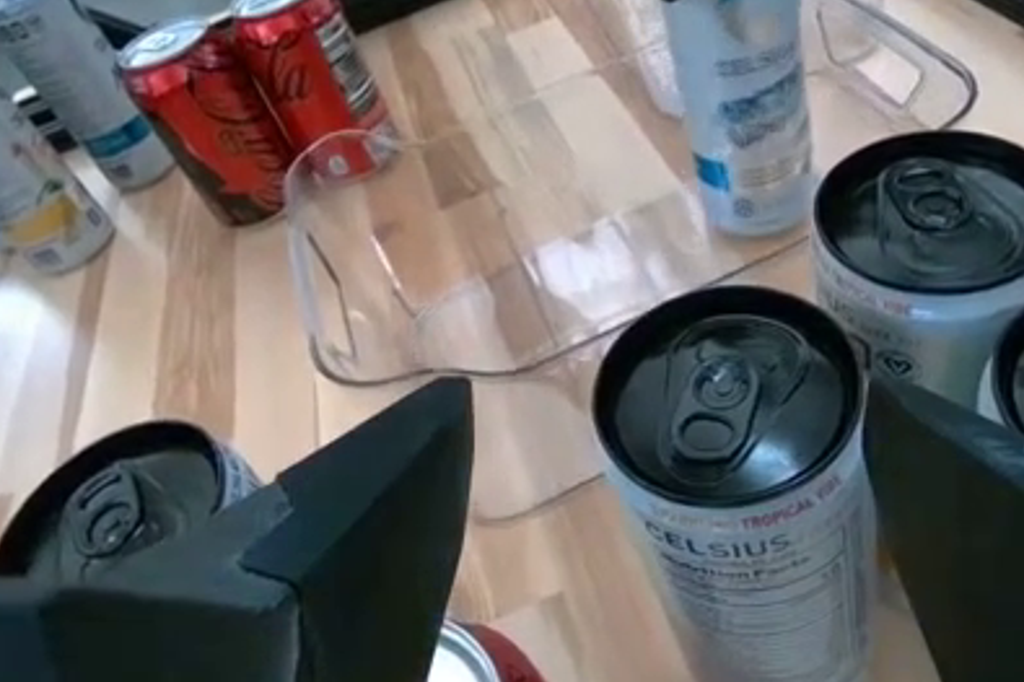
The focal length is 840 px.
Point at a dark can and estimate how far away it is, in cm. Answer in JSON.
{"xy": [154, 478], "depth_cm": 19.3}
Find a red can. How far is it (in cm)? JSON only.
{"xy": [190, 84], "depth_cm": 47.8}
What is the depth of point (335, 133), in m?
0.525
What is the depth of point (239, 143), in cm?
50.8
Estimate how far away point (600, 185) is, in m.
0.487
